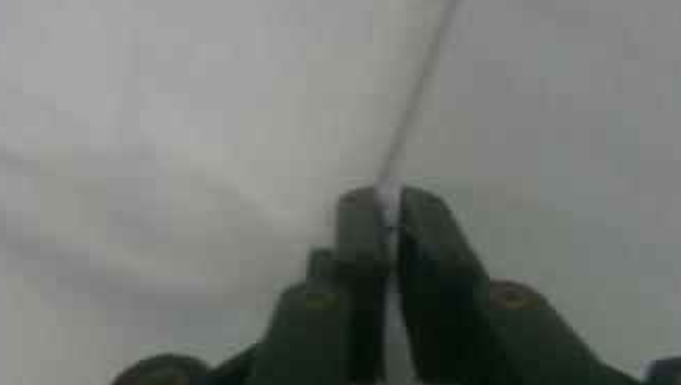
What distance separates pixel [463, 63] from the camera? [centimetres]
12.1

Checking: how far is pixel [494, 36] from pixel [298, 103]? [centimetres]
5.6

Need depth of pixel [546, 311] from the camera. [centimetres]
6.5

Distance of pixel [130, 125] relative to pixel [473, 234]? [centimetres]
9.5

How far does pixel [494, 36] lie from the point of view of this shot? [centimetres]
12.2

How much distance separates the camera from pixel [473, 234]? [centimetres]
11.5

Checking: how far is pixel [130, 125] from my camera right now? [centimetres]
12.3

